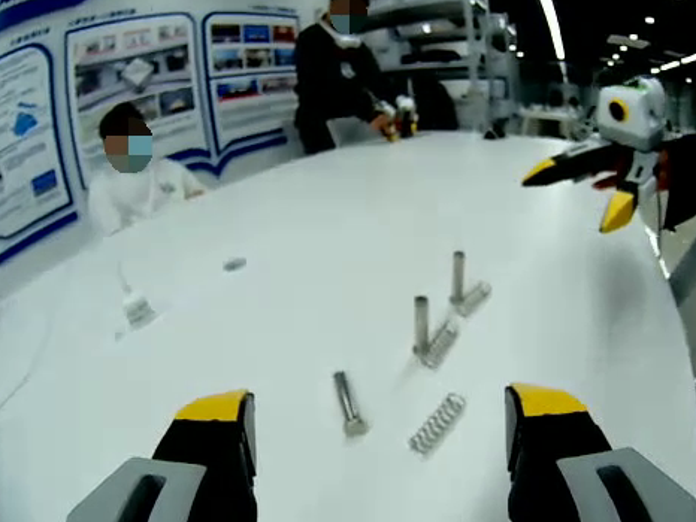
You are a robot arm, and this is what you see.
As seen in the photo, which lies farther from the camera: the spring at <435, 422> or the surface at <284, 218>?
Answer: surface at <284, 218>
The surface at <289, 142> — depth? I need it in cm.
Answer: 248.5
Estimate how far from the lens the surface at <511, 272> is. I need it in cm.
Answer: 35.5
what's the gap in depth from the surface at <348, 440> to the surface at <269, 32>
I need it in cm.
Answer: 177.5
